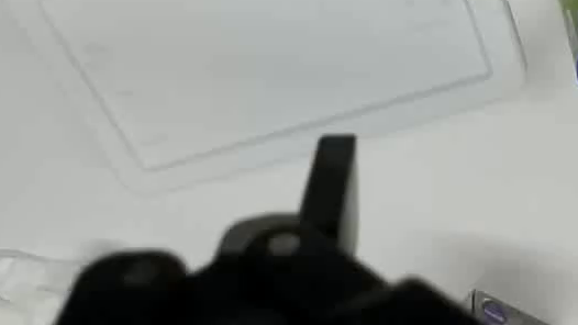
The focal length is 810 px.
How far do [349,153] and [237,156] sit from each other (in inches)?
20.50

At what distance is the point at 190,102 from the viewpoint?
2.118ft

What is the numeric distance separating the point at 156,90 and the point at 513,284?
41.6 cm

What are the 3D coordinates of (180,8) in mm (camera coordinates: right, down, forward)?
(-78, -113, 597)

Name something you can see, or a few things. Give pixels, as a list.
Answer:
- tissue box (513, 323)

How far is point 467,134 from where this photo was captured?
2.372ft

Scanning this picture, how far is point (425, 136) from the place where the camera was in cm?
73.3

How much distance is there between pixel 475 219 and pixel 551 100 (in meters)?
0.153

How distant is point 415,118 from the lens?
2.011ft

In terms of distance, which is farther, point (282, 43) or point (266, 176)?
point (266, 176)

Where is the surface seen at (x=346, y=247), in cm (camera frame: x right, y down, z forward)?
(1.0, 1.4, 13.9)

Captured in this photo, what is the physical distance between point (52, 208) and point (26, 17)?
0.929ft

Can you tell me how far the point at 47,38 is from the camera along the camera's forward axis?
0.636m

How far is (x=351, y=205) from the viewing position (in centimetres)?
14.6

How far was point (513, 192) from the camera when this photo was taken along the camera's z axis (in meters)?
0.751

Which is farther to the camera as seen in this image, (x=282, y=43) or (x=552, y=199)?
(x=552, y=199)

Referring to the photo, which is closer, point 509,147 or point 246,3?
point 246,3

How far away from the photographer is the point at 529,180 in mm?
739
